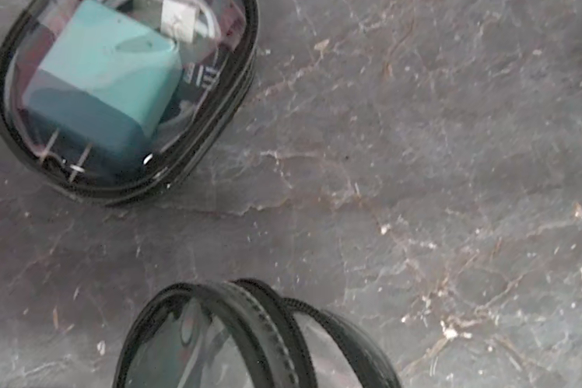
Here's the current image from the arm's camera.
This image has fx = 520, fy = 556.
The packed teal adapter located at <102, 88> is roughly 4.5 cm across.
